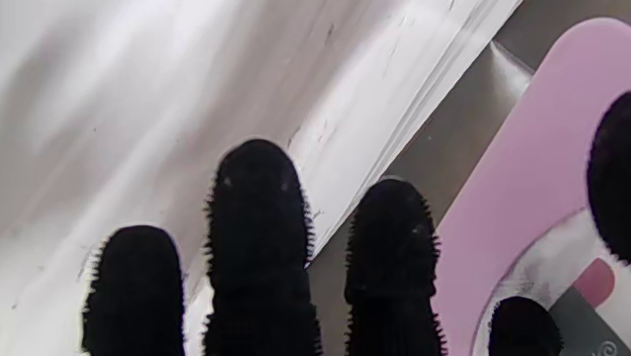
### What's the camera depth reading for pixel <471, 238>?
Approx. 6.8 inches

### Please report the distance between the lens and pixel <52, 246>.
Approx. 7.1 inches

### Range to pixel <135, 87>?
Approx. 6.5 inches

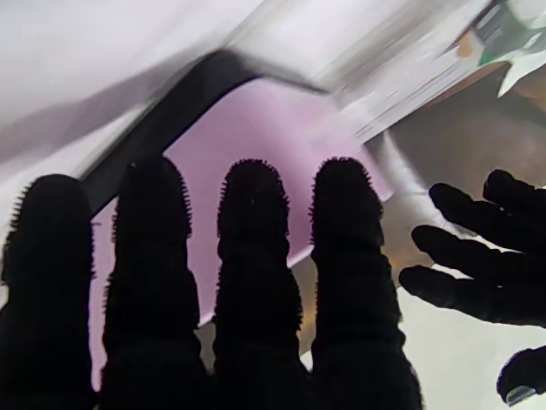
### What's the camera depth reading for pixel <475, 393>?
Approx. 23.9 inches

### Please report the distance between the lens and pixel <203, 62>.
Approx. 6.7 inches

### Range to pixel <116, 61>?
Approx. 5.4 inches

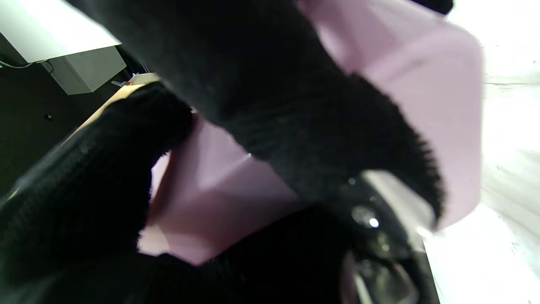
### What's the camera depth reading for pixel <530, 114>?
Approx. 7.7 inches

### Please report the distance between the lens and pixel <524, 41>.
Approx. 7.8 inches

### Range to pixel <52, 117>?
Approx. 84.3 inches

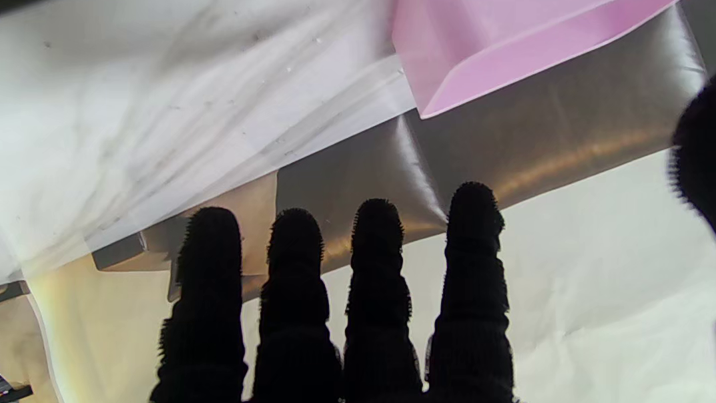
### What's the camera depth reading for pixel <136, 253>?
Approx. 23.0 inches

### Please report the distance between the lens and pixel <173, 365>.
Approx. 3.4 inches

### Range to pixel <155, 162>?
Approx. 11.9 inches

